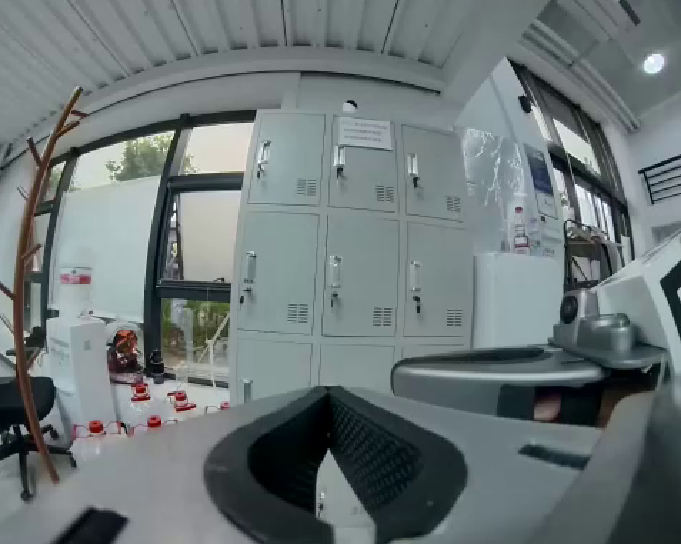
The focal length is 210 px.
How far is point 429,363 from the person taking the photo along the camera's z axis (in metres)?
0.107

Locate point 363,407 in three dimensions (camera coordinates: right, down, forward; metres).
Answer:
(0.011, 0.058, 0.082)

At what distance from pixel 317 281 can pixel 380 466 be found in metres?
0.664

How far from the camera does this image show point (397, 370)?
0.111 meters

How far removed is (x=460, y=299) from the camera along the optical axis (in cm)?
78.0

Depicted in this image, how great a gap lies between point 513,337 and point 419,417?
97.1cm

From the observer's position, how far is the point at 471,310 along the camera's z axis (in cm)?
78.3

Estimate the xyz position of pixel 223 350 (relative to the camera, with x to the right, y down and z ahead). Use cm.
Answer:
(-92.7, 62.3, 150.2)

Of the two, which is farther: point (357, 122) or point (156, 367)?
point (156, 367)

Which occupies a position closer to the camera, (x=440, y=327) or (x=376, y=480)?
(x=376, y=480)

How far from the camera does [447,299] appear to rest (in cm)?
77.3

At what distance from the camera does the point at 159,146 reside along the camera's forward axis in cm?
142.7

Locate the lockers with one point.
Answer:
(356, 262)

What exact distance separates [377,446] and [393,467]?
1.0 cm

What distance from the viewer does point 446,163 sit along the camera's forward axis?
0.836 metres

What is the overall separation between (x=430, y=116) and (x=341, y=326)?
1.654 meters

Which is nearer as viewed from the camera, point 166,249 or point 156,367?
point 156,367

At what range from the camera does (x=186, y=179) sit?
1363 millimetres
